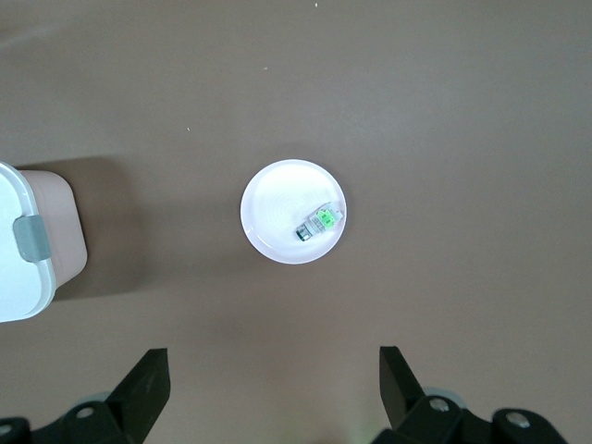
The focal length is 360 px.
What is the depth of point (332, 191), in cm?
62.6
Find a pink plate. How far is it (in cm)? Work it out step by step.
Position in the image: (269, 217)
Opposite edges: (240, 211), (347, 211)
Apparent size = 347 - 240 = 107 px
True size ≈ 18.6 cm
Depth = focal length × true size / apparent size = 360 × 18.6 / 107 = 62.6 cm
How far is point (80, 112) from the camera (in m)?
0.618
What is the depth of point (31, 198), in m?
0.501
